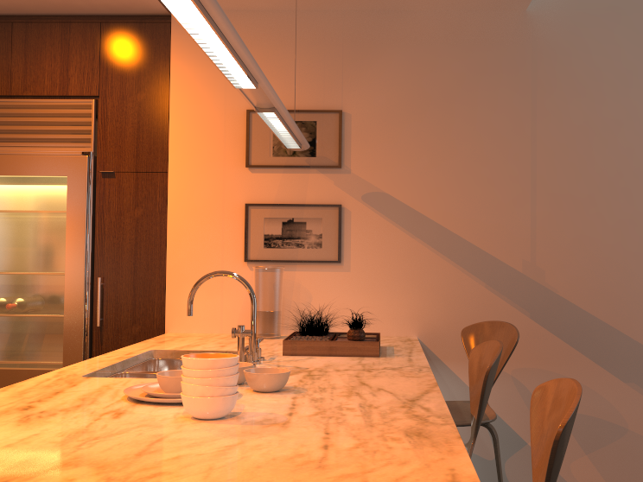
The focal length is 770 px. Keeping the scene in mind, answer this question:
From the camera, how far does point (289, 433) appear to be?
1.70m

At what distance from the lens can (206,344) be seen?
3468mm

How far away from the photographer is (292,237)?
3.93 meters

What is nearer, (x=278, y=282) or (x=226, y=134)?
(x=278, y=282)

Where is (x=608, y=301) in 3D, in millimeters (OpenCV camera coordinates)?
(1448, 307, 3804)

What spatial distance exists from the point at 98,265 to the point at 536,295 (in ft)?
7.43

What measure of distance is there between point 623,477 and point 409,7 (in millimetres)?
2603

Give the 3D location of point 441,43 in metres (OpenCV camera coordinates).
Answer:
(0.62, -1.02, 3.91)

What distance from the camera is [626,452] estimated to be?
12.4 ft

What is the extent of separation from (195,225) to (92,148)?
27.1 inches

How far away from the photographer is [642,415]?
12.4ft

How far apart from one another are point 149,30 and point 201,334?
162 centimetres

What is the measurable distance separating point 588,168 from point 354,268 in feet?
4.23

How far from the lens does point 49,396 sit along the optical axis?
2.15 meters

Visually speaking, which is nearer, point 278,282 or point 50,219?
point 278,282

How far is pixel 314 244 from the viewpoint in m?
3.92

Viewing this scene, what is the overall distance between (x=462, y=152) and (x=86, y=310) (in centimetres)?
211

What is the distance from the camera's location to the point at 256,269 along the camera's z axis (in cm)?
373

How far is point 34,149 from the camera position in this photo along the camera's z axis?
13.5 feet

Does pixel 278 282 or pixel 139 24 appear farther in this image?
pixel 139 24

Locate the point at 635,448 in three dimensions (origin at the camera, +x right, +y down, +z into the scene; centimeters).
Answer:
(157, 104, 378)
